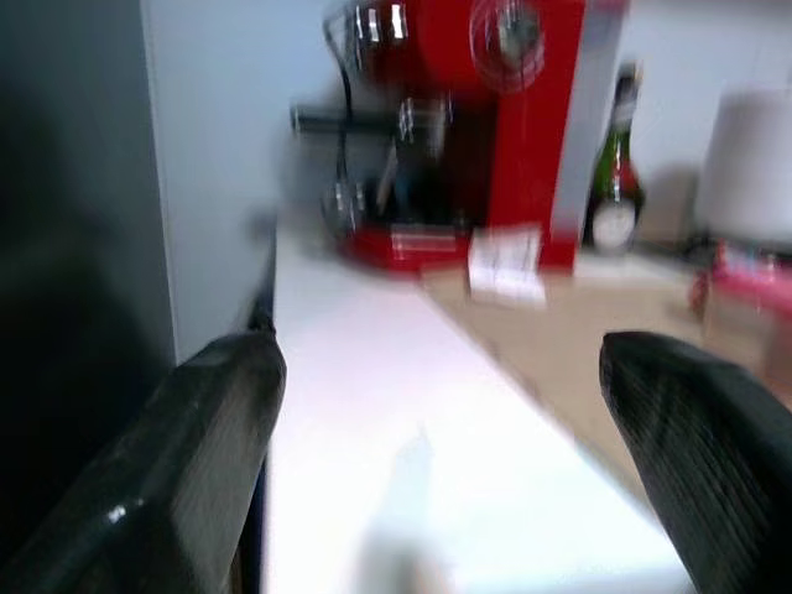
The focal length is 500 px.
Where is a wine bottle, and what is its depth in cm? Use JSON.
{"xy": [616, 198], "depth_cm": 63.7}
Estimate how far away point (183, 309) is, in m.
0.665
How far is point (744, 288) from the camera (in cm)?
27.3
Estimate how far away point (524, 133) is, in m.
0.473
